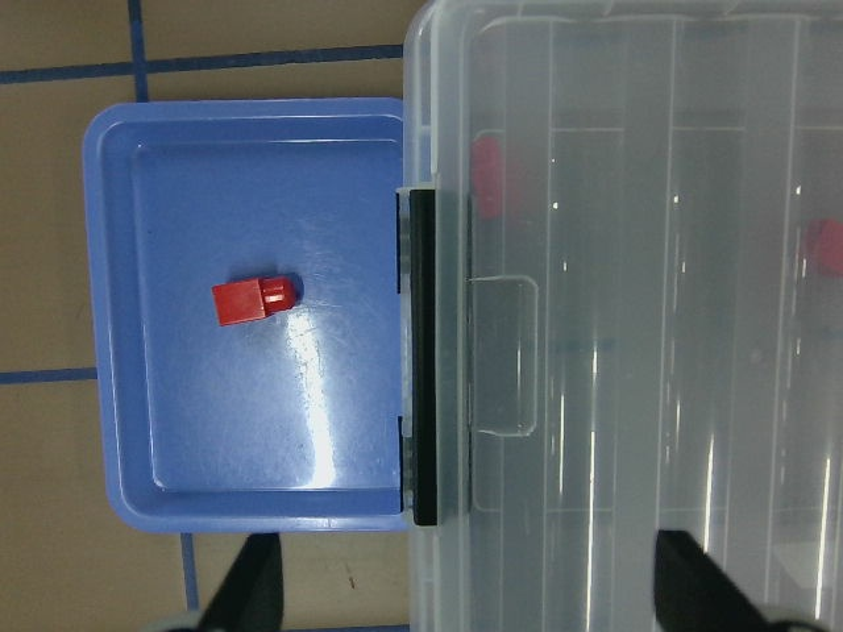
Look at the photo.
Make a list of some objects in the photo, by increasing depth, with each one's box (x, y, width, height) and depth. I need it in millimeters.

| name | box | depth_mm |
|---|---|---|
| red plastic block | [212, 276, 84, 49] | 464 |
| blue tray | [84, 99, 319, 433] | 502 |

